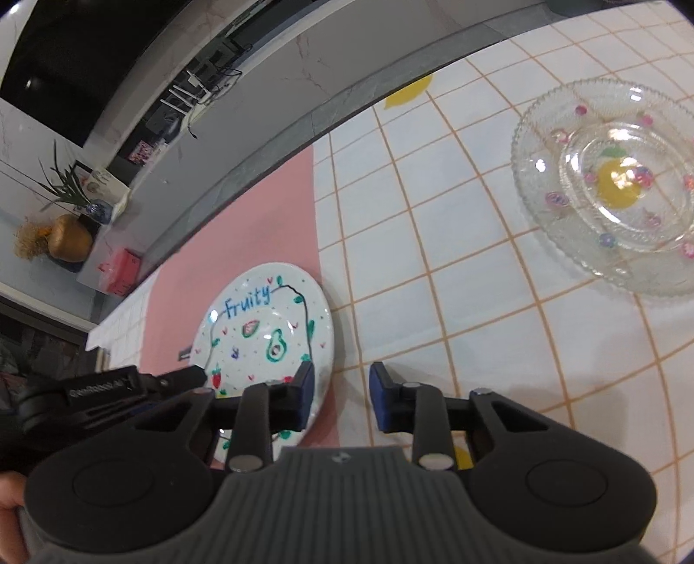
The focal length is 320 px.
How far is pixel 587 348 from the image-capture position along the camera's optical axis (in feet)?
0.36

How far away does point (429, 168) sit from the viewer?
19.5 cm

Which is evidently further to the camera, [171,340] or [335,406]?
[171,340]

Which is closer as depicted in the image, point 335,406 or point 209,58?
point 335,406

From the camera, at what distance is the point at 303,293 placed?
204 millimetres

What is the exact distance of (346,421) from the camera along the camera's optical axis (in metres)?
0.17

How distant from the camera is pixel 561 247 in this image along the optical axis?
0.430ft

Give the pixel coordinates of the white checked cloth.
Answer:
(433, 243)

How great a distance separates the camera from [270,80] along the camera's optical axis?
99.5 cm

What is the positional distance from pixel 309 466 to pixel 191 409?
0.129 ft

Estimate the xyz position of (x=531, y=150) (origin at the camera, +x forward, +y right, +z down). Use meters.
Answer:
(0.156, 0.112, -0.084)

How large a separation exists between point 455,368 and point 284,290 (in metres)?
0.12

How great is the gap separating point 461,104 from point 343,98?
40.93 inches

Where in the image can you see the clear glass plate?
[607, 186]

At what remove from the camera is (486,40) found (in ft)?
2.51

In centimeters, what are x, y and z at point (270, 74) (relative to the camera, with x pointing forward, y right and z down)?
(97.5, -26.0, -79.6)

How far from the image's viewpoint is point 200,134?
3.724ft

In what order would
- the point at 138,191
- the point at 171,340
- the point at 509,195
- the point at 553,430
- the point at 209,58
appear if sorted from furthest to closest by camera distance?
the point at 138,191 → the point at 209,58 → the point at 171,340 → the point at 509,195 → the point at 553,430

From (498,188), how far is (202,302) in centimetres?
26.9
